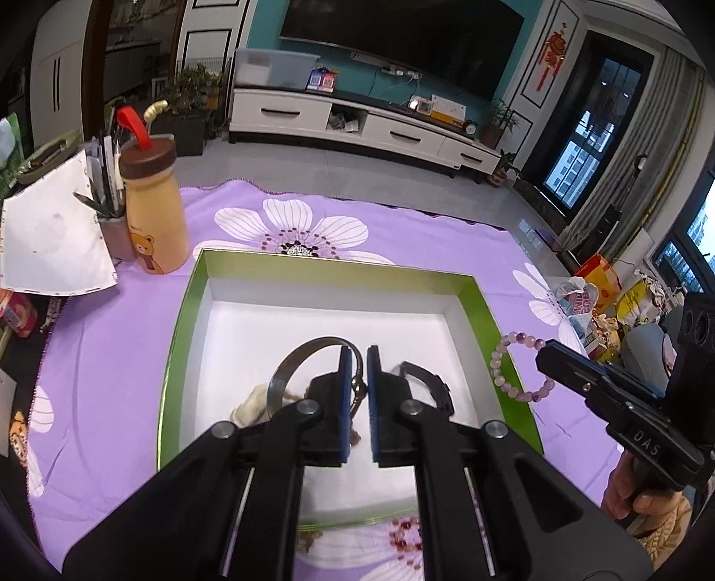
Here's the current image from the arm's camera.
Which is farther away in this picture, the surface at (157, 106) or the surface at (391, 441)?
surface at (157, 106)
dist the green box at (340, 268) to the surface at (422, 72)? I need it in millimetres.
2013
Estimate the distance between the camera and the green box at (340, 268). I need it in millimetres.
246
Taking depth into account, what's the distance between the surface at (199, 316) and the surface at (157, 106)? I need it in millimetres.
223
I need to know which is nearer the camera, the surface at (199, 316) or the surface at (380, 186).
surface at (199, 316)
